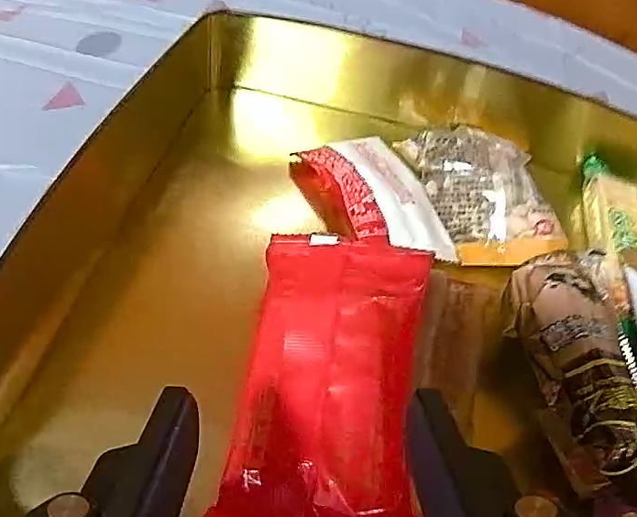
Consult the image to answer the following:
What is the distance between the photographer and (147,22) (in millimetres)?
356

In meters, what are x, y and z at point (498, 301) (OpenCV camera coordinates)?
(0.070, 0.017, 0.210)

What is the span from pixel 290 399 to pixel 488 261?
4.43 inches

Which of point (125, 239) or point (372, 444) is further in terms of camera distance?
point (125, 239)

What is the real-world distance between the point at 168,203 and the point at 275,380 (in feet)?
0.393

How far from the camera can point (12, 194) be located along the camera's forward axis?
0.249m

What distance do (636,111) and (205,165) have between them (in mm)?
316

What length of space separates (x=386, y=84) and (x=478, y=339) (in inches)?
6.13

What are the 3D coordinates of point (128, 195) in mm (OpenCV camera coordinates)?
(-86, -28, 245)

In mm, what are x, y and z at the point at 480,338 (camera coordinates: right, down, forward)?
(58, 29, 196)

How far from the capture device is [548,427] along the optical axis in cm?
18.4

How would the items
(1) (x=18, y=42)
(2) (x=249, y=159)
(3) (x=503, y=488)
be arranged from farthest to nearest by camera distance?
(1) (x=18, y=42)
(2) (x=249, y=159)
(3) (x=503, y=488)

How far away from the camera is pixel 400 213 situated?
8.82 inches

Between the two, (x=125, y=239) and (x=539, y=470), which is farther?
(x=125, y=239)

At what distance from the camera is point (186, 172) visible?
268mm

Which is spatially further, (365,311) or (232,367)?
(232,367)

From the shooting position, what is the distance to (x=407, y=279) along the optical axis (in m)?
0.186

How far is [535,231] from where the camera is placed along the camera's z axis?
0.776ft

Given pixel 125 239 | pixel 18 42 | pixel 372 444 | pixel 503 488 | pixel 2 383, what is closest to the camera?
pixel 503 488

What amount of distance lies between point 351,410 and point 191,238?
119 mm

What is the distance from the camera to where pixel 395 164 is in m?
0.252

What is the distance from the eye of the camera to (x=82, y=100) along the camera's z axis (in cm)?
29.8

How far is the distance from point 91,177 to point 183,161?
0.069 metres
